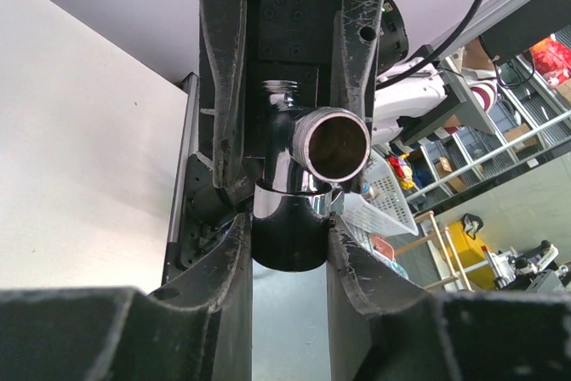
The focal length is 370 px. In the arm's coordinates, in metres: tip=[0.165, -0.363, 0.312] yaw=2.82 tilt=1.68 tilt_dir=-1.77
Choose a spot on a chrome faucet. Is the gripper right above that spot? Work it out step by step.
Chrome faucet: at (294, 181)
Going straight down, the gripper lands: below the picture
Offset right in the picture ≈ -0.023 m
Offset up in the picture ≈ -0.012 m, ignoring height (the point only appears above the landing spot because of the viewpoint)
Picture right, in the arm's axes = (cos(yaw), sin(yaw)) = (cos(2.82), sin(2.82)) = (-0.949, 0.316)
Picture up, in the arm's axes = (-sin(yaw), cos(yaw)) = (-0.316, -0.949)
Move = offset right × picture right + offset up × picture up = -0.023 × (-0.949, 0.316) + (-0.012) × (-0.316, -0.949) = (0.026, 0.004) m
Goal = tip + move = (0.165, -0.363) + (0.026, 0.004) = (0.191, -0.359) m
Length of the move = √(0.026² + 0.004²) = 0.026 m
Lined up (within 0.02 m)? 0.026 ≥ 0.02, so no
